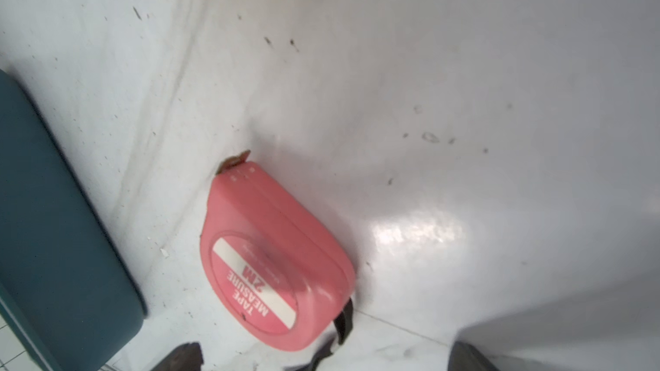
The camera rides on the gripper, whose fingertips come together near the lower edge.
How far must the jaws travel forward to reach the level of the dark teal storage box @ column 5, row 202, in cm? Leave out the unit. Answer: 9.4
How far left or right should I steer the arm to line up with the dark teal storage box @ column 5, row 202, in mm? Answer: left 198
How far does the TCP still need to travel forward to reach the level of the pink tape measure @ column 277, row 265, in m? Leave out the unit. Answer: 0.014
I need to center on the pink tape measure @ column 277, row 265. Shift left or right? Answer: left
